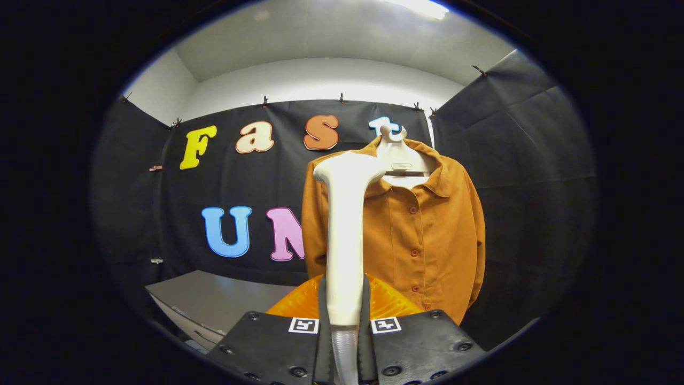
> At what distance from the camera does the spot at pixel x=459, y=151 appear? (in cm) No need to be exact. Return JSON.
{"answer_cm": 84}
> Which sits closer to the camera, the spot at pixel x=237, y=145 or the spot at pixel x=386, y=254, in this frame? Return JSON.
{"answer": "spot at pixel x=386, y=254"}
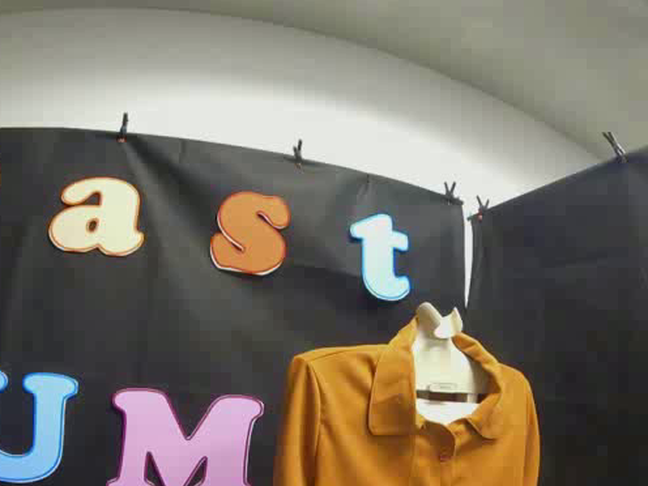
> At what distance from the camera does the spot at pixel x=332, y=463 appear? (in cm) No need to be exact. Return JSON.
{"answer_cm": 44}
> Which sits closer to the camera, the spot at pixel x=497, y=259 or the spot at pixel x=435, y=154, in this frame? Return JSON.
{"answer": "spot at pixel x=497, y=259"}
